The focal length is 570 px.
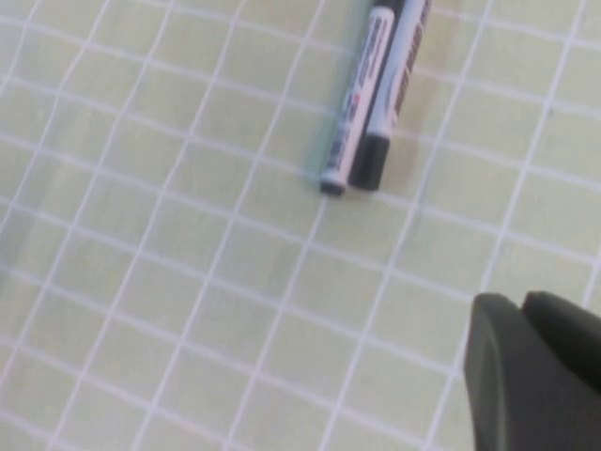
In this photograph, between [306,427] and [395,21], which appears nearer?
[306,427]

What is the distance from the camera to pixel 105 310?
1.105 ft

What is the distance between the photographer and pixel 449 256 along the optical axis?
0.997ft

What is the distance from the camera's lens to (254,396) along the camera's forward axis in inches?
12.10

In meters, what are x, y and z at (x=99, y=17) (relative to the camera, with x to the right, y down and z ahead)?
(-0.131, -0.145, 0.386)

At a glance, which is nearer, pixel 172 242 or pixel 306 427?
pixel 306 427

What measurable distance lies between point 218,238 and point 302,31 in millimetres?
139

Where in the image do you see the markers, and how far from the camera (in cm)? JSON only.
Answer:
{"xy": [362, 93], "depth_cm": 32.5}

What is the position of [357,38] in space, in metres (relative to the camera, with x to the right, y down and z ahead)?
(0.039, -0.117, 0.344)

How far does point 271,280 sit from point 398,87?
133mm

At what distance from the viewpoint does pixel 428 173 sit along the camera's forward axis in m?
0.317

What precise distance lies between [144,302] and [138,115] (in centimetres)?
12.0

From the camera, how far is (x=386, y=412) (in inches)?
11.49

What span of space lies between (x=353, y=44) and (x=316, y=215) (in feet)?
0.354

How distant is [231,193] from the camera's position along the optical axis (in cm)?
33.8

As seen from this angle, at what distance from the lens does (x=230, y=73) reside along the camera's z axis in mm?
356

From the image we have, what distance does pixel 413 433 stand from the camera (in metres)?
0.287

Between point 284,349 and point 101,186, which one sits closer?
point 284,349
